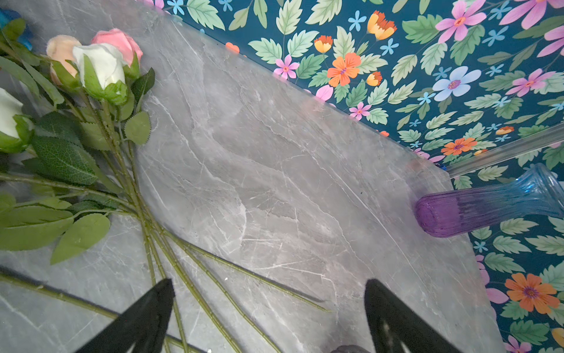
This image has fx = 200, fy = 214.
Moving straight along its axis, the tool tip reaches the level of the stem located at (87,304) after 6.2 centimetres.
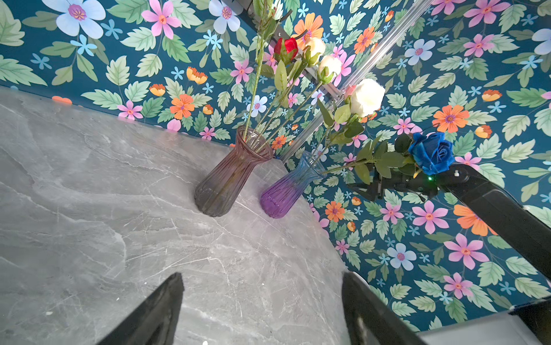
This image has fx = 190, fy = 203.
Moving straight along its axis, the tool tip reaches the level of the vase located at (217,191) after 32.8 centimetres.
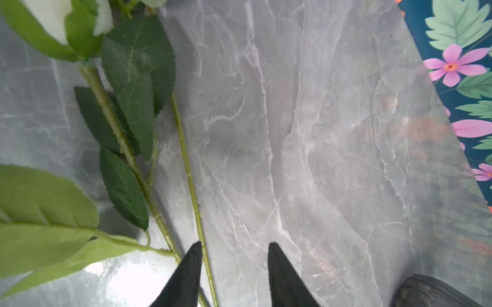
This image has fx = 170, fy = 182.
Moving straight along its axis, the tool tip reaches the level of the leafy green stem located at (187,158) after 5.0 centimetres.
